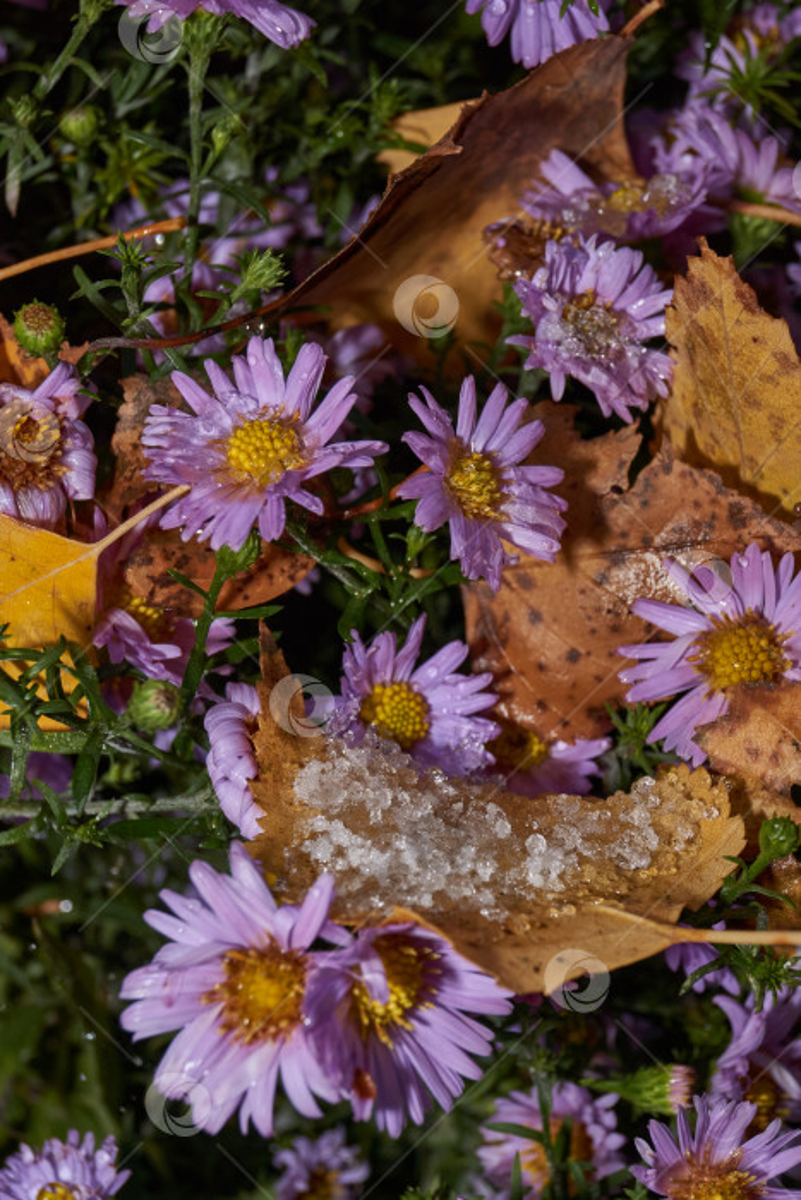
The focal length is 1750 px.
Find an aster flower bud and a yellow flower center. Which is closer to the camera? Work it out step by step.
Aster flower bud: pixel (656, 1087), depth ≈ 23.7 cm
Yellow flower center: pixel (400, 986), depth ≈ 19.8 cm
Compare the depths: 19.8 < 23.7
Closer: yellow flower center
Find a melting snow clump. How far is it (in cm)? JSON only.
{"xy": [460, 834], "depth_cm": 20.5}
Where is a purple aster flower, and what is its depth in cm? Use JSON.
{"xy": [234, 998], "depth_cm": 19.4}
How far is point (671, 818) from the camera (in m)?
0.212
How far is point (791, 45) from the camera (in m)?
0.258
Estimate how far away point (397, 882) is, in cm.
19.8
